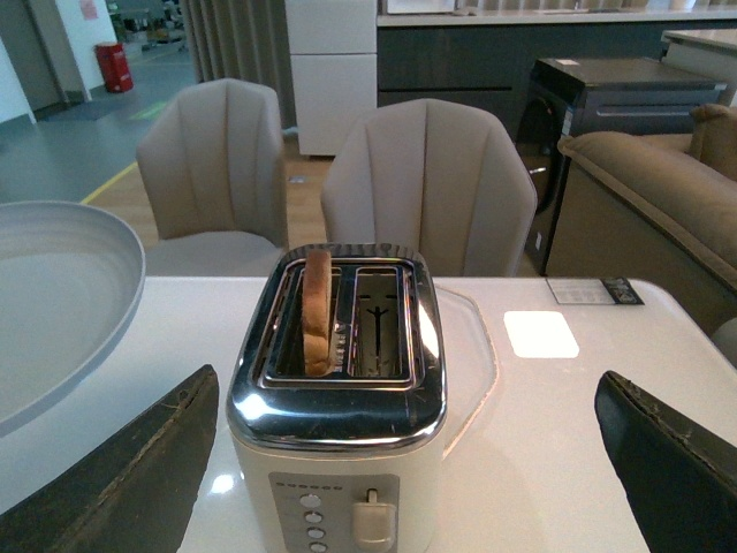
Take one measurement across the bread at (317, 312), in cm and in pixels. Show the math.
True size ≈ 2.1 cm
Edge pixels: (302, 312), (330, 312)
Size in the image = 330 − 302 = 28 px
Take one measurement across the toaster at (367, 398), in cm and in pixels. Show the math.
True size ≈ 14.2 cm
Edge pixels: (227, 398), (447, 398)
Size in the image = 447 − 227 = 220 px
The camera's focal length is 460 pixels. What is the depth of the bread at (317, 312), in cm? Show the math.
Distance from the camera = focal length × true size / size in the image = 460 × 2.1 / 28 = 34.5 cm
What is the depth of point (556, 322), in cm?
66.3
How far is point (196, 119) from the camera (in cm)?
132.9
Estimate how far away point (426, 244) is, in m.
1.200
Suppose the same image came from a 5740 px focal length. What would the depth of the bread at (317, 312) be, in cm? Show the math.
Distance from the camera = focal length × true size / size in the image = 5740 × 2.1 / 28 = 430.5 cm
